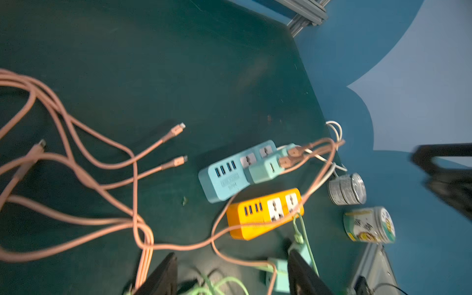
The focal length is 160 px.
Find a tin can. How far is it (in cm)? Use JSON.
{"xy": [346, 187], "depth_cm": 40.7}
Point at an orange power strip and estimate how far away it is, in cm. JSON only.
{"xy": [264, 209], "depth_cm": 26.1}
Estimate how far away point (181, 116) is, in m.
0.244
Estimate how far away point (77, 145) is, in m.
0.168
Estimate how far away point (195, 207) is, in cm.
22.5
